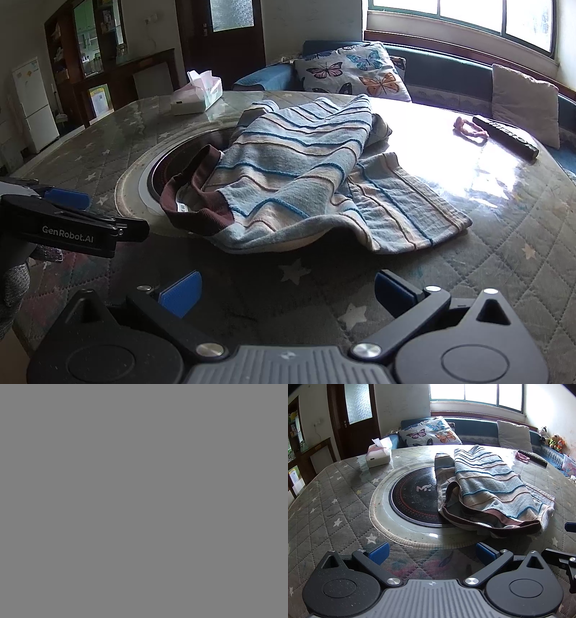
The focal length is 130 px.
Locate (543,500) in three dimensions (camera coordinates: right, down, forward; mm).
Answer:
(280, -27, 252)

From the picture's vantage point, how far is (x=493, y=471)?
0.296m

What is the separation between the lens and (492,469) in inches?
11.89

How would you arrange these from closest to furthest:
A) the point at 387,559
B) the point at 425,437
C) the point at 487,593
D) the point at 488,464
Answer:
the point at 487,593
the point at 387,559
the point at 488,464
the point at 425,437

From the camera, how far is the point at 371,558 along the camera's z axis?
3.90 inches

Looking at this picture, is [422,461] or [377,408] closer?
[422,461]

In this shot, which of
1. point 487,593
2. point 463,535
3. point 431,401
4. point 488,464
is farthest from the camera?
point 431,401

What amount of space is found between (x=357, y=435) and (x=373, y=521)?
2.322m

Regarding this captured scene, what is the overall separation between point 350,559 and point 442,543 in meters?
0.139

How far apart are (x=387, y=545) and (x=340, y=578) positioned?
79 mm

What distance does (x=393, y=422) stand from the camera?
158.3cm

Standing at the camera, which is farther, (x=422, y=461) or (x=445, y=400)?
(x=445, y=400)

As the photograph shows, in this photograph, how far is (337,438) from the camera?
1601mm

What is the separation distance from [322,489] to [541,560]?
555 mm

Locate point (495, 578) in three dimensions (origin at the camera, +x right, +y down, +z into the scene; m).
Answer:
(0.033, 0.036, 0.058)

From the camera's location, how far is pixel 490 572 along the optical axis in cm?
6.7

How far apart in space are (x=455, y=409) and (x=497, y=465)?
2354 millimetres

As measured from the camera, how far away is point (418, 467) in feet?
1.280

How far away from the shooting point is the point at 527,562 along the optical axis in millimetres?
67

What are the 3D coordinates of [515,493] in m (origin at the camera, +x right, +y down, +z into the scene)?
(0.157, -0.034, 0.220)

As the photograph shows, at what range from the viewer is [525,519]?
0.555 feet

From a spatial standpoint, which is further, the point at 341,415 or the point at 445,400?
the point at 445,400

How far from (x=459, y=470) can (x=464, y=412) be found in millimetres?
2105
